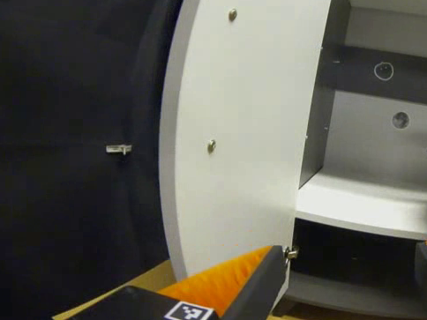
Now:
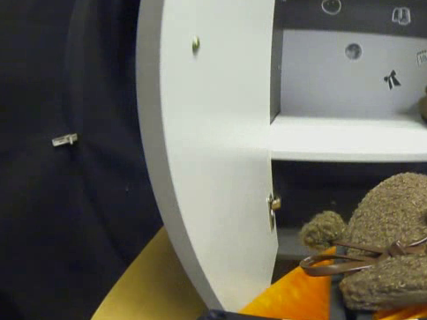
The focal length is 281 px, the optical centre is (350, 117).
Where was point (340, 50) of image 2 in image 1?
[387, 118]
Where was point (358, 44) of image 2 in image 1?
[406, 113]
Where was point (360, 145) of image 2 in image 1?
[380, 220]
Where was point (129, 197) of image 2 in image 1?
hidden
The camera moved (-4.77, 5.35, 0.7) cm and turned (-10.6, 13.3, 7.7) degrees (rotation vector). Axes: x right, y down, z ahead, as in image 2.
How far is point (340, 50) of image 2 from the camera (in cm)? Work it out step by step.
Match in image 1: (387, 118)
Lens distortion: too large to triangulate
Depth ~ 61.8 cm
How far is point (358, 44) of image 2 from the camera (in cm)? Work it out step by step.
Match in image 1: (406, 113)
Lens distortion: too large to triangulate
Depth ~ 61.7 cm
